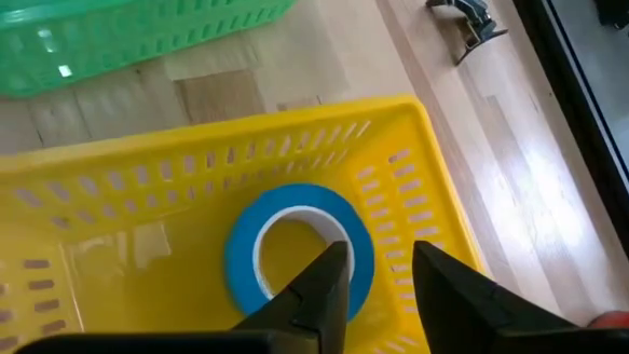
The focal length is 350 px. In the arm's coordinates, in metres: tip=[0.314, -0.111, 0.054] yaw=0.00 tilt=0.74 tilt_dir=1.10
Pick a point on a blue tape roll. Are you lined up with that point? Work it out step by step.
Blue tape roll: at (315, 203)
Where the gripper would land if lowered straight down: (319, 270)
Offset right in the image ~ -0.010 m
Offset up in the image ~ 0.026 m
Image right, in the arm's axes = (cos(yaw), sin(yaw)) = (cos(0.00), sin(0.00)) = (1.000, 0.000)
Image up, in the arm's axes = (-sin(yaw), cos(yaw)) = (0.000, 1.000)
Move = offset right * image right + offset up * image up = -0.010 * (1.000, 0.000) + 0.026 * (0.000, 1.000) = (-0.010, 0.026) m
Goal = tip + move = (0.314, -0.111) + (-0.010, 0.026) = (0.304, -0.085) m
Length of the move = sqrt((-0.010)**2 + 0.026**2) = 0.028 m
Lined up (within 0.02 m)? 0.028 >= 0.02, so no
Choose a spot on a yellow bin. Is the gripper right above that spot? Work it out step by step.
Yellow bin: at (121, 206)
Where the gripper would land if lowered straight down: (319, 270)
Offset right in the image ~ -0.082 m
Offset up in the image ~ 0.017 m
Image right, in the arm's axes = (cos(yaw), sin(yaw)) = (cos(0.00), sin(0.00)) = (1.000, 0.000)
Image up, in the arm's axes = (-sin(yaw), cos(yaw)) = (0.000, 1.000)
Move = offset right * image right + offset up * image up = -0.082 * (1.000, 0.000) + 0.017 * (0.000, 1.000) = (-0.082, 0.017) m
Goal = tip + move = (0.314, -0.111) + (-0.082, 0.017) = (0.232, -0.094) m
Length of the move = sqrt((-0.082)**2 + 0.017**2) = 0.084 m
Lined up (within 0.02 m)? 0.084 >= 0.02, so no
